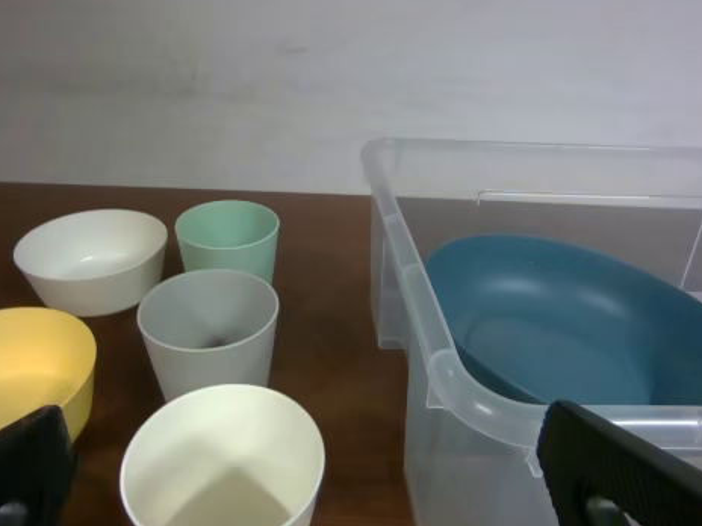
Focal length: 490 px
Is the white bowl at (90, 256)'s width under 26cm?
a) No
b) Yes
b) Yes
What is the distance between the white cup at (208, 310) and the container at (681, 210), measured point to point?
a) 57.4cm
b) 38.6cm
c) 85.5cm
b) 38.6cm
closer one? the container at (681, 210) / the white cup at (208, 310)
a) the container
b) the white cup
b) the white cup
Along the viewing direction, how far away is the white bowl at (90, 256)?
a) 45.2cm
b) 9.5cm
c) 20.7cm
a) 45.2cm
